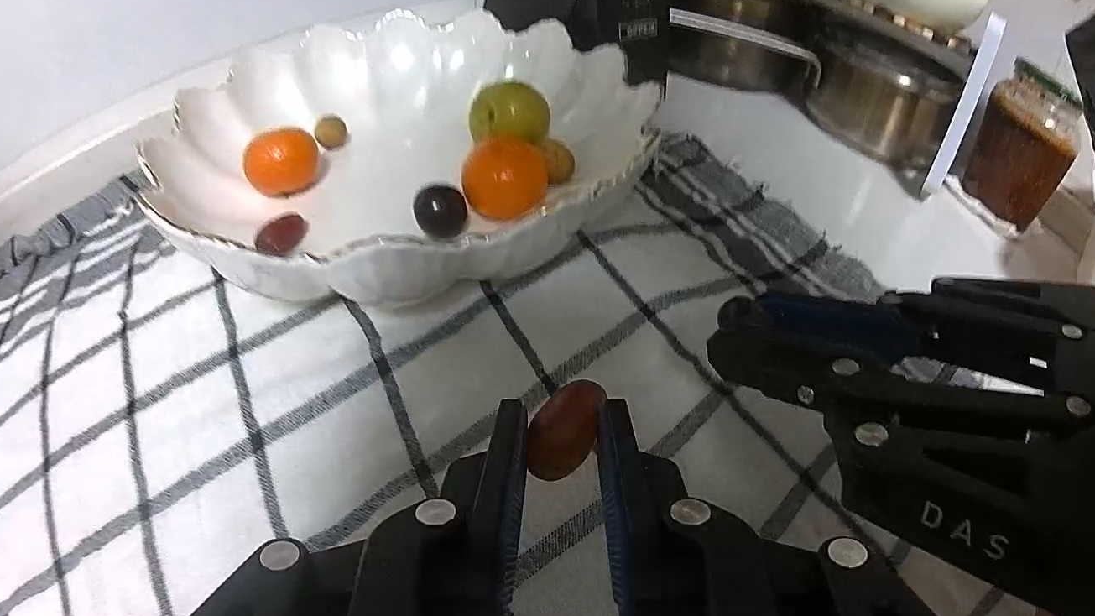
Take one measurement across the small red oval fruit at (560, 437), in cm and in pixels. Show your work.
True size ≈ 2.6 cm
Endpoints: (549, 481), (576, 380)
Size in pixels = sqrt((576 - 549)^2 + (481 - 380)^2) = 105 px
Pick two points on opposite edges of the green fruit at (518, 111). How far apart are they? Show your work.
True size ≈ 4.6 cm
Endpoints: (470, 110), (549, 113)
Size in pixels = sqrt((549 - 470)^2 + (113 - 110)^2) = 79 px
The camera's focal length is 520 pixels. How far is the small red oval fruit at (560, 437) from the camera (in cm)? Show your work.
Depth = focal length * true size / size in pixels = 520 * 2.6 / 105 = 12.9 cm
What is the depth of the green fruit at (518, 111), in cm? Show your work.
Depth = focal length * true size / size in pixels = 520 * 4.6 / 79 = 30.3 cm
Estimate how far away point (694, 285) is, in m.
0.25
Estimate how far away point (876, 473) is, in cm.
7.9
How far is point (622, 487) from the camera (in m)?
0.09
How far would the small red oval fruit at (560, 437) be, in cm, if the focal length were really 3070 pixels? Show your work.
Depth = focal length * true size / size in pixels = 3070 * 2.6 / 105 = 76.0 cm
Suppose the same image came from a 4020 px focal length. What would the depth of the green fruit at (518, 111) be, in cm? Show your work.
Depth = focal length * true size / size in pixels = 4020 * 4.6 / 79 = 234.1 cm
